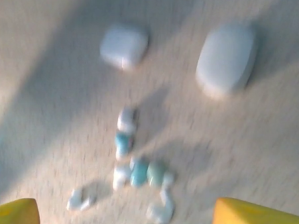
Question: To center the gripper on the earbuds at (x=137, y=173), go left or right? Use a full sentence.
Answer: The lateral correction needed for the earbuds at (x=137, y=173) is to the right.

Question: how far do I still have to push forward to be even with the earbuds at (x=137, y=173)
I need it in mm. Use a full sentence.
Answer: The forward offset of the earbuds at (x=137, y=173) from the gripper's fingertips along the gripper's axis is 127 mm.

